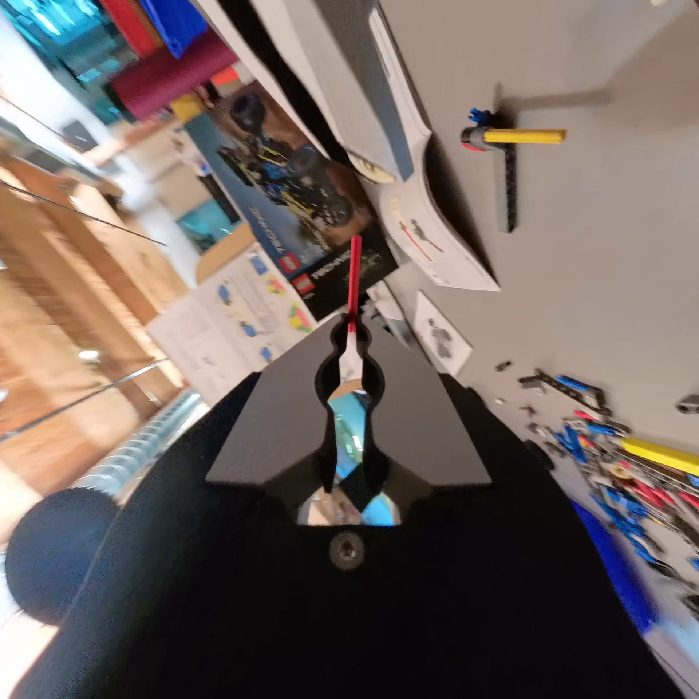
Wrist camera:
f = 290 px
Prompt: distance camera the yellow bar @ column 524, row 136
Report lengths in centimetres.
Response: 12.7 centimetres

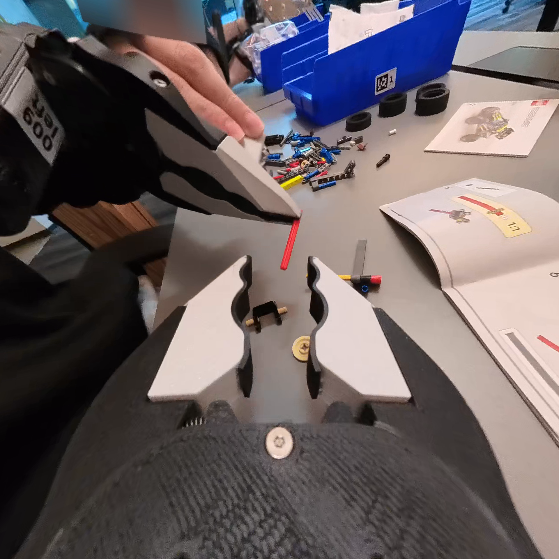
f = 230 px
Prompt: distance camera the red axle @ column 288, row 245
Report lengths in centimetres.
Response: 15.8 centimetres

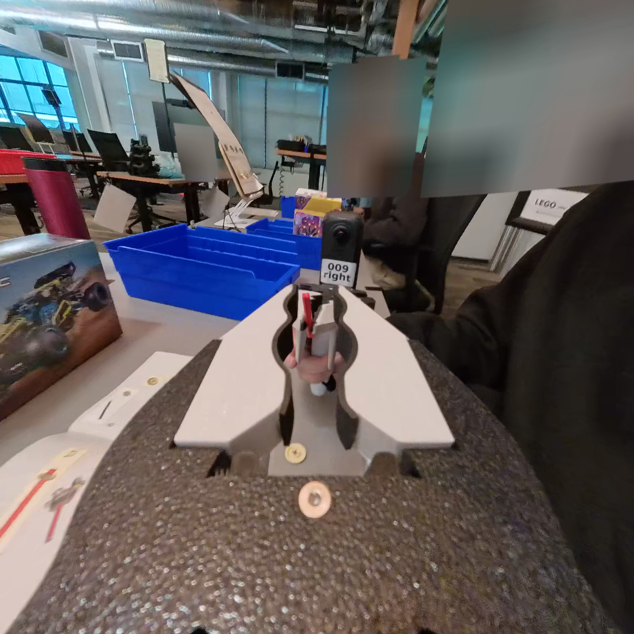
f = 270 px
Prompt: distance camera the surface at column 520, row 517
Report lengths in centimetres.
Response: 5.1 centimetres

